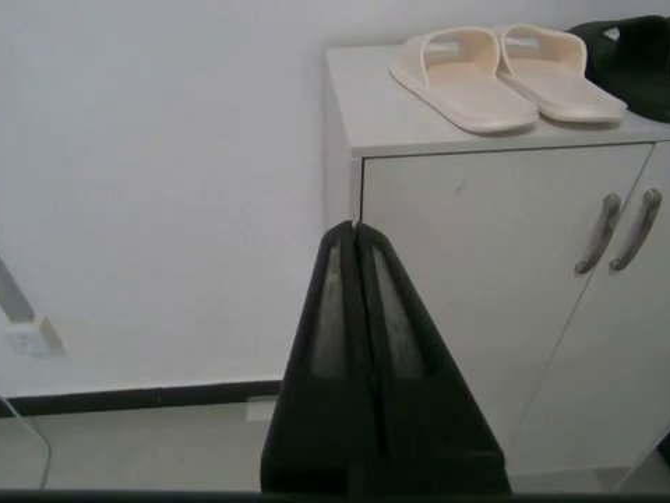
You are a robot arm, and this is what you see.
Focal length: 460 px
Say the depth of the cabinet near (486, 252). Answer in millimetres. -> 472 mm
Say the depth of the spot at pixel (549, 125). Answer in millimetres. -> 415 mm
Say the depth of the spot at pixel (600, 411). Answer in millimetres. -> 712 mm
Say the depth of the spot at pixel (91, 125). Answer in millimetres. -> 646 mm
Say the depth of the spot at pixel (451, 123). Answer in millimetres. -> 415 mm
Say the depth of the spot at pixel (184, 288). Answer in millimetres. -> 851 mm
